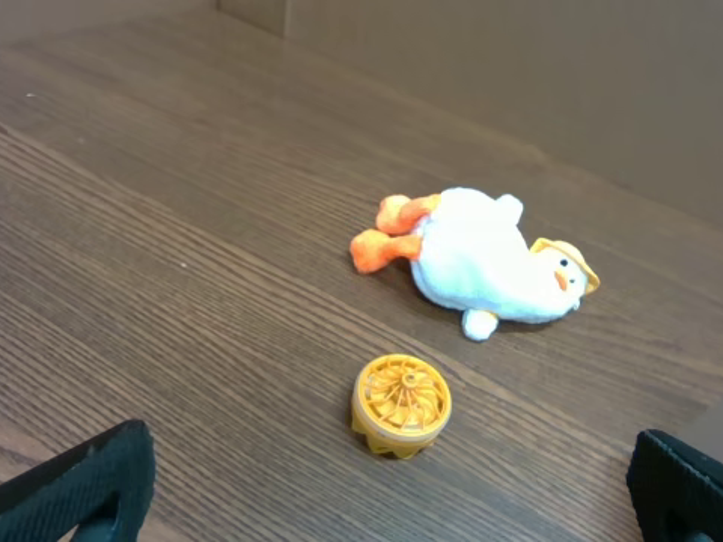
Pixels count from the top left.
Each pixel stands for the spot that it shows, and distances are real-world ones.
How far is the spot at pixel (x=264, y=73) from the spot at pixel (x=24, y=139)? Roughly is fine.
27 cm

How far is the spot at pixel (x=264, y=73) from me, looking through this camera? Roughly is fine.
57 cm

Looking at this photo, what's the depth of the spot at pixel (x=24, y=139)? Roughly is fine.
39 cm

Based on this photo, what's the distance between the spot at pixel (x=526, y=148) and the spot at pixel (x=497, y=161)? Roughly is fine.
7 cm

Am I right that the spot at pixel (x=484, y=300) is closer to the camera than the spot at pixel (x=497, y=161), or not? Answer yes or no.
yes

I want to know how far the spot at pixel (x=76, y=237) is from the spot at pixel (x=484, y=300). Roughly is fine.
26 cm

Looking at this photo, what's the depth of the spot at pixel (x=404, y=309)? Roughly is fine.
33 cm

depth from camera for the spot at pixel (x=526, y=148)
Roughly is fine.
57 cm

